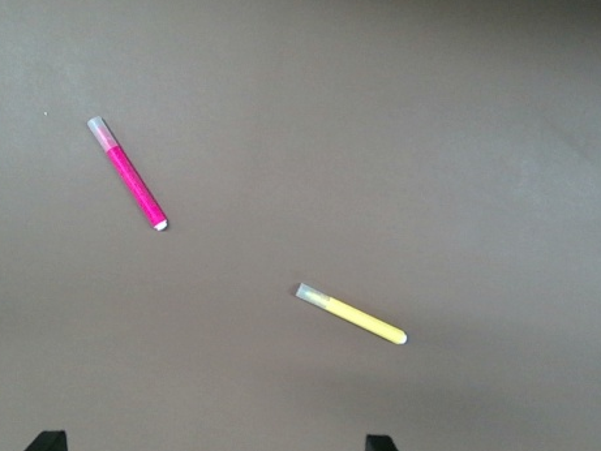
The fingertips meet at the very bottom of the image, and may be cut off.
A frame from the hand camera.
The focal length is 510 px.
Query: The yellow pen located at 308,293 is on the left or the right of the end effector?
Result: Right.
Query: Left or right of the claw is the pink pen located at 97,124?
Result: Left.
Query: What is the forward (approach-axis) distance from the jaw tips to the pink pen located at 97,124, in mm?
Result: 384 mm.
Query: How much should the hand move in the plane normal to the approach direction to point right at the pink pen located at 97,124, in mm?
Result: 150 mm left and 162 mm up.
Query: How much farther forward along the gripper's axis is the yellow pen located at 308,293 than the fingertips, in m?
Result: 0.392 m.
